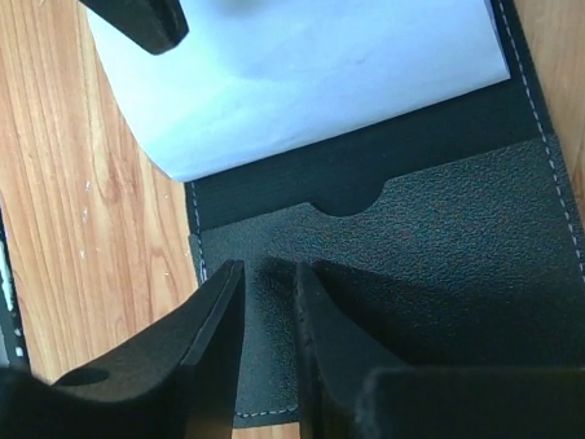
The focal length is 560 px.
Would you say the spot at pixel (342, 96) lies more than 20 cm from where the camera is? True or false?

False

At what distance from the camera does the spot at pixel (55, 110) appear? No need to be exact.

Roughly 19 cm

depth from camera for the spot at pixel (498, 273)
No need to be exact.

Roughly 14 cm

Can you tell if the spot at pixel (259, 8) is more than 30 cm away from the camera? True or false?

False

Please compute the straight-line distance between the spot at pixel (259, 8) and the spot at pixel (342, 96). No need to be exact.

Roughly 3 cm

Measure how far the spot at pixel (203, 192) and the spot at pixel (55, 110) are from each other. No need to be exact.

Roughly 7 cm

